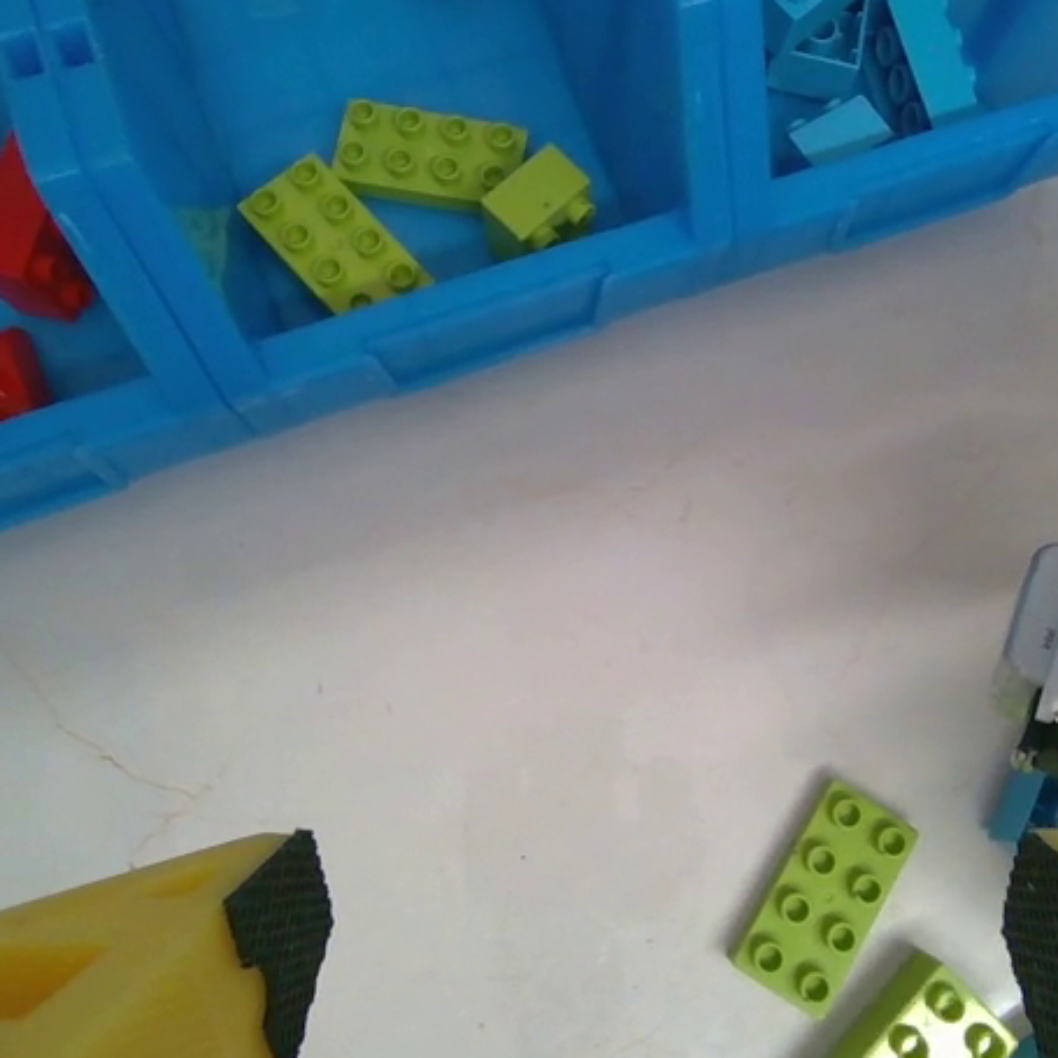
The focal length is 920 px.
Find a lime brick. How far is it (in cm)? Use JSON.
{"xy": [405, 154], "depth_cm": 31.2}
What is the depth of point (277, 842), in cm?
8.7
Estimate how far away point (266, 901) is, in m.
0.082
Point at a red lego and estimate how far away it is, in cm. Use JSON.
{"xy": [19, 254], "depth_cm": 27.2}
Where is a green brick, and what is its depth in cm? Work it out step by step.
Location: (798, 947)
Edge pixels: (775, 991), (881, 805)
Apparent size = sqrt((881 - 775)**2 + (991 - 805)**2) = 214 px
Actual size ~ 6.4 cm
Distance from the camera = focal length * actual size / apparent size = 920 * 6.4 / 214 = 27.5 cm
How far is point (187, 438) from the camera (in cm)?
25.8
